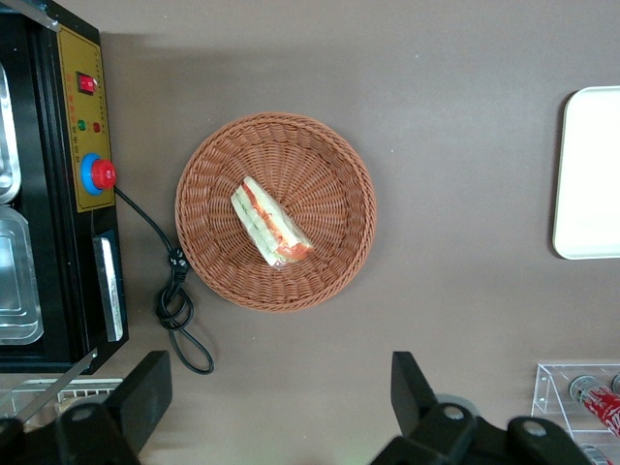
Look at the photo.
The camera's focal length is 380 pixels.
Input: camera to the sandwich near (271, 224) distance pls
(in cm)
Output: 50.2
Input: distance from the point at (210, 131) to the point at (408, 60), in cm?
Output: 31.6
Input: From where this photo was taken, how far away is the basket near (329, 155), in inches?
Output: 21.7
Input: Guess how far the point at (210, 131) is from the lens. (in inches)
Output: 22.7
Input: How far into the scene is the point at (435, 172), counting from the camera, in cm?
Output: 58.9
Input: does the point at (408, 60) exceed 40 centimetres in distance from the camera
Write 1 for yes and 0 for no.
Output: 1
